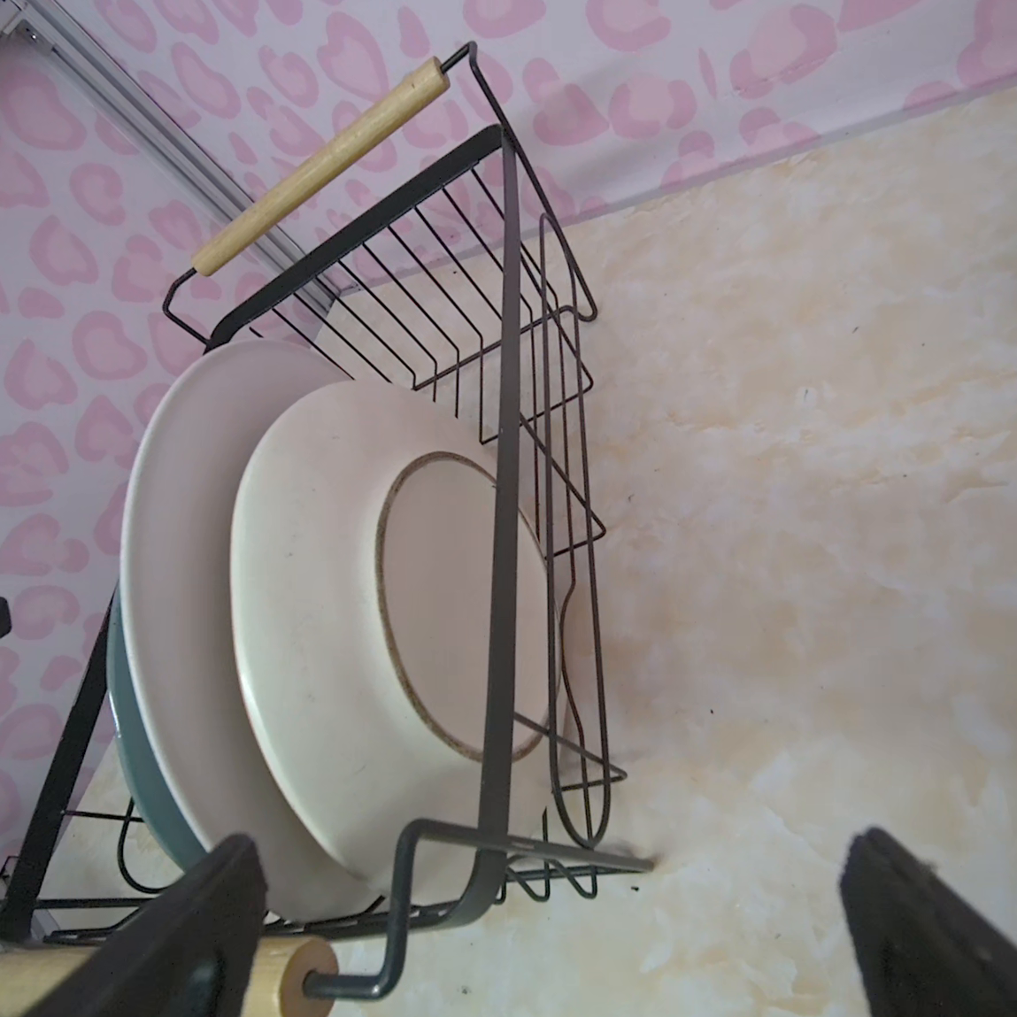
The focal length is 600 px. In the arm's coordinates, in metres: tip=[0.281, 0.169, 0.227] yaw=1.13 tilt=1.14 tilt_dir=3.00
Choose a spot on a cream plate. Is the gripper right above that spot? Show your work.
Cream plate: pixel (347, 639)
Spot straight below the gripper: (821, 914)
Gap right in the image ≈ -0.100 m
Gap up in the image ≈ 0.073 m
Image right, in the arm's axes = (cos(yaw), sin(yaw)) = (cos(1.13), sin(1.13)) = (0.427, 0.904)
Image up, in the arm's axes = (-sin(yaw), cos(yaw)) = (-0.904, 0.427)
Move = gap right × image right + gap up × image up = -0.100 × (0.427, 0.904) + 0.073 × (-0.904, 0.427) = (-0.109, -0.059) m
New position = tip + move = (0.281, 0.169) + (-0.109, -0.059) = (0.172, 0.110) m
Length of the move = √((-0.109)² + (-0.059)²) = 0.124 m
Lined up (within 0.02 m)? 0.124 ≥ 0.02, so no
